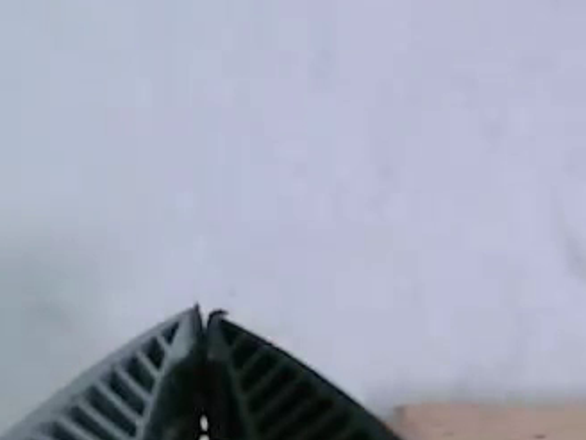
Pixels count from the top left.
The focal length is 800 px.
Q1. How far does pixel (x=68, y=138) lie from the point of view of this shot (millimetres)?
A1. Roughly 178 mm from the viewpoint.

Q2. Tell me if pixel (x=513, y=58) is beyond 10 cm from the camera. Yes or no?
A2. Yes

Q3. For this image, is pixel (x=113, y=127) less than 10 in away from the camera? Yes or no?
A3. Yes

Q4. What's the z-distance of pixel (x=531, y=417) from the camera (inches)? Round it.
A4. Approximately 6 in.

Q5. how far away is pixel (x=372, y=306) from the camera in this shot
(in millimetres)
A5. The depth is 173 mm.

